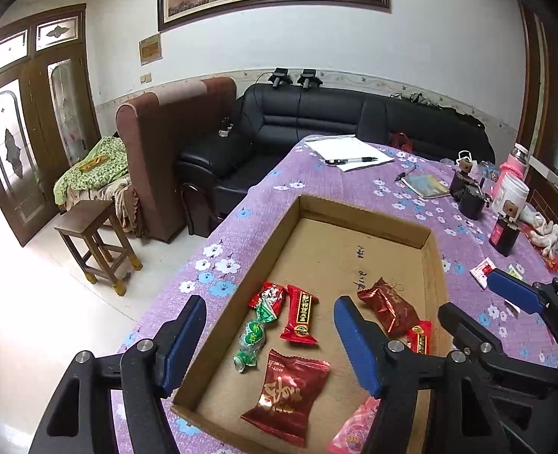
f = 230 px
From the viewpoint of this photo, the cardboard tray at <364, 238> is 30.9 centimeters away.
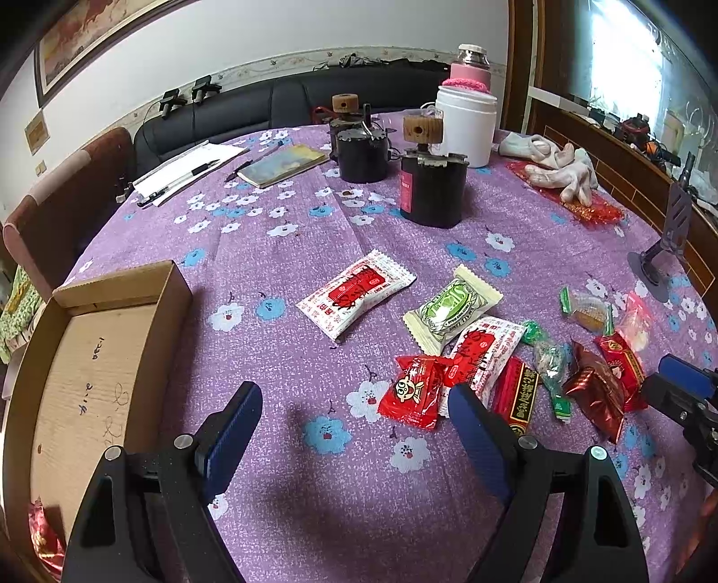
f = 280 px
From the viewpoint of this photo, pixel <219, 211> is 27.1 centimeters away.
